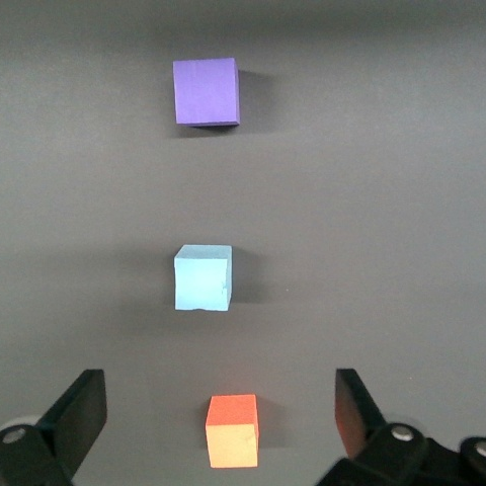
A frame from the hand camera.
Q: Do you know how wide the purple block located at (206, 90) is? Reply in plain English.
A: The breadth of the purple block located at (206, 90) is about 6.4 cm.
Q: What's the distance to the blue block located at (204, 277) from the camera position? Reply in plain English.
A: The camera sees the blue block located at (204, 277) at a depth of 42.5 cm.
Q: Range to the orange block located at (233, 431)? Reply in plain English.
A: The orange block located at (233, 431) is at a depth of 47.2 cm.
Q: Please report the distance between the lens and the purple block located at (206, 90). Reply in plain English.
A: The camera is separated from the purple block located at (206, 90) by 38.5 cm.
